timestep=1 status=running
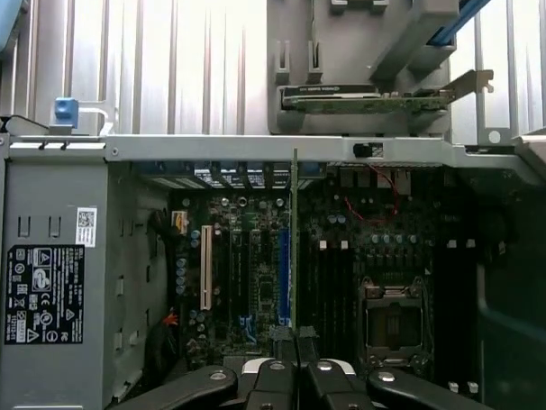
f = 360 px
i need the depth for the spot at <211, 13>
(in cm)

around 41.2 cm

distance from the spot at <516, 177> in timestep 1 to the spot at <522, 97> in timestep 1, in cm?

around 21.3 cm

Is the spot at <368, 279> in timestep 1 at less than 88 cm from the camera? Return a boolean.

true

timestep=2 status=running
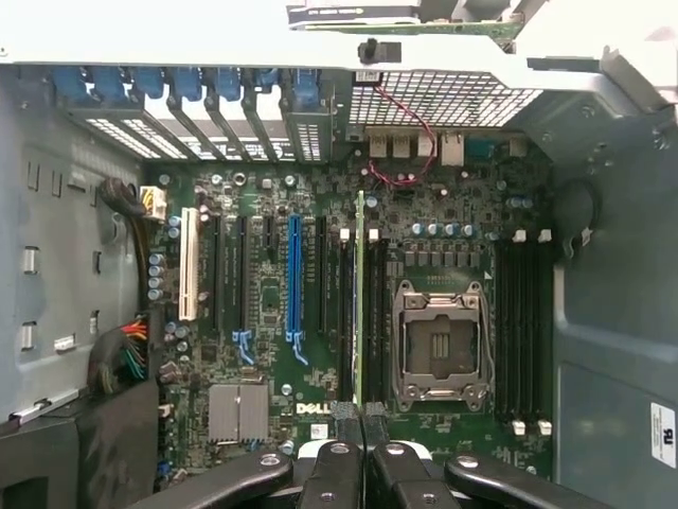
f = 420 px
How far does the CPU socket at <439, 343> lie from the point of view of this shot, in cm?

around 32.9 cm

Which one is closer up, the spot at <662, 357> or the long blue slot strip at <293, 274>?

the spot at <662, 357>

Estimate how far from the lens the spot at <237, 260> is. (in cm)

around 32.9 cm

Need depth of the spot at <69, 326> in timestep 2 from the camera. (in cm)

around 24.2 cm

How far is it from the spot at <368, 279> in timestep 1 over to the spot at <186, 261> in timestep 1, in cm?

around 19.3 cm

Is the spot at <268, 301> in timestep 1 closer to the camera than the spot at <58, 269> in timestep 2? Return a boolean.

false

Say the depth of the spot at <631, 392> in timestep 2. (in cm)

around 24.6 cm

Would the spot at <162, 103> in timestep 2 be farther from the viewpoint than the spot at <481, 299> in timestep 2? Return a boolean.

false

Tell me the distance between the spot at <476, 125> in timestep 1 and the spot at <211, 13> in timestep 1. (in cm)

around 33.7 cm

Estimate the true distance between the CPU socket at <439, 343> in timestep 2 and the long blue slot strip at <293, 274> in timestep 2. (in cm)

around 12.6 cm

